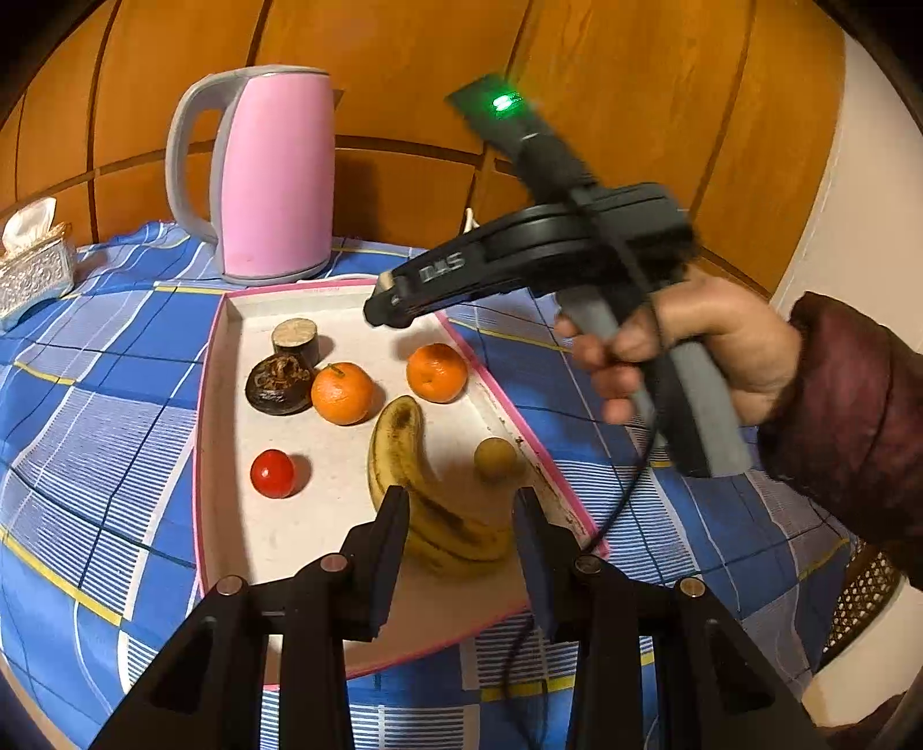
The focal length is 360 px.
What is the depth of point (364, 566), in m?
0.077
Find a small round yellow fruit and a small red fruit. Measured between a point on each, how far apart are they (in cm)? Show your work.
Small round yellow fruit: at (495, 457), depth ≈ 20.6 cm
Small red fruit: at (274, 469), depth ≈ 15.9 cm
Offset in the image plane ≈ 11.4 cm
Depth offset = 20.6 - 15.9 = 4.7 cm
Total distance = √(offset in the image plane² + depth offset²) = √(11.4² + 4.7²) = 12.3 cm
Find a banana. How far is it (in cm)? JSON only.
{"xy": [456, 545], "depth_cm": 15.4}
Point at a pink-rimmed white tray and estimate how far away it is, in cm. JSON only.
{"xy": [254, 537], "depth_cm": 15.0}
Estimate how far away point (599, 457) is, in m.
0.266
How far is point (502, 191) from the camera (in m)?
0.471
